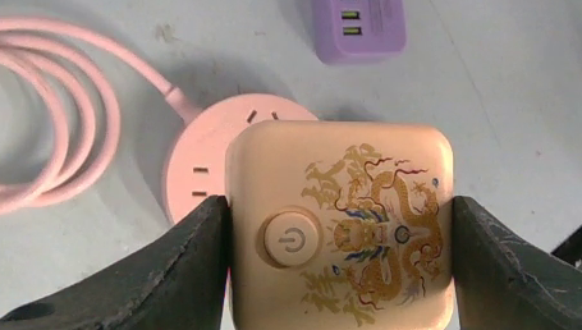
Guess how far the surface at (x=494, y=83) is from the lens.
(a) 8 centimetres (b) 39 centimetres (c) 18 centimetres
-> (b) 39 centimetres
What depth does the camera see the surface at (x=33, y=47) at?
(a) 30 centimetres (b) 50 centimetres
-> (a) 30 centimetres
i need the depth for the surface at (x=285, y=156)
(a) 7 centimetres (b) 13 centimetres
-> (b) 13 centimetres
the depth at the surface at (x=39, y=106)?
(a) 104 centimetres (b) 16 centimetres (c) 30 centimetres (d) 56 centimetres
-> (c) 30 centimetres
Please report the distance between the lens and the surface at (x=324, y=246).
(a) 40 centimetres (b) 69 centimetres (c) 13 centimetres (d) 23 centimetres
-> (c) 13 centimetres
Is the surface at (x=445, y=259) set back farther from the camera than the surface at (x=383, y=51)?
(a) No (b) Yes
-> (a) No
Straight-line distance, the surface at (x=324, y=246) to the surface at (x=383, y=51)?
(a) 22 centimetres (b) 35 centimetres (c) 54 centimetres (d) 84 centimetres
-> (a) 22 centimetres
